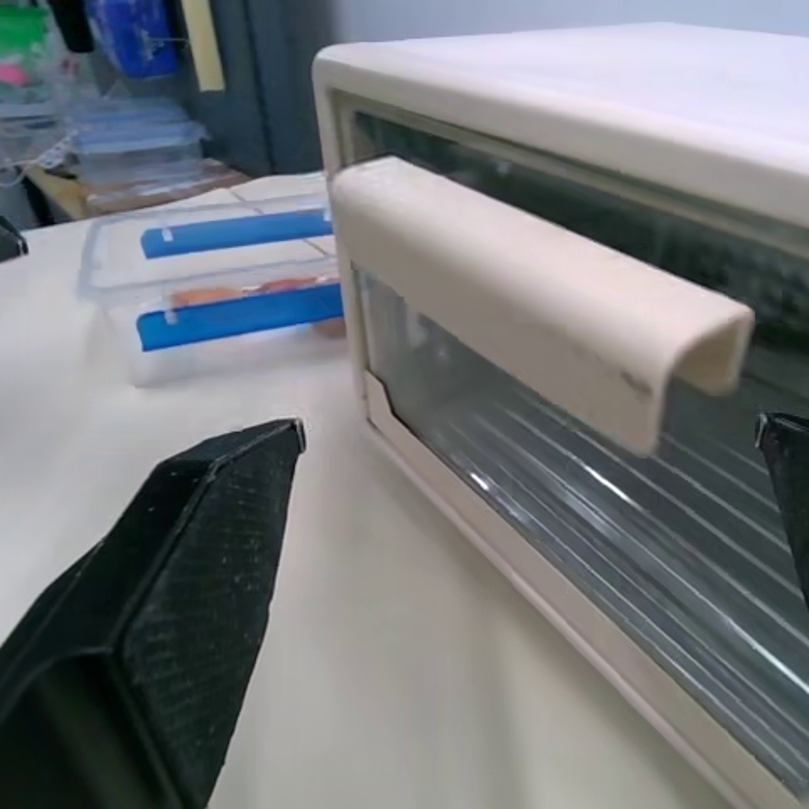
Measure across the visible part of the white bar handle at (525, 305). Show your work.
Real size ≈ 3.3 cm
Edge pixels: (500, 366), (559, 226)
Size in the image = sqrt((559 - 500)^2 + (366 - 226)^2) = 152 px
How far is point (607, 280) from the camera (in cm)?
12.4
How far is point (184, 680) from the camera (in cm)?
6.4
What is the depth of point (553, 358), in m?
0.132
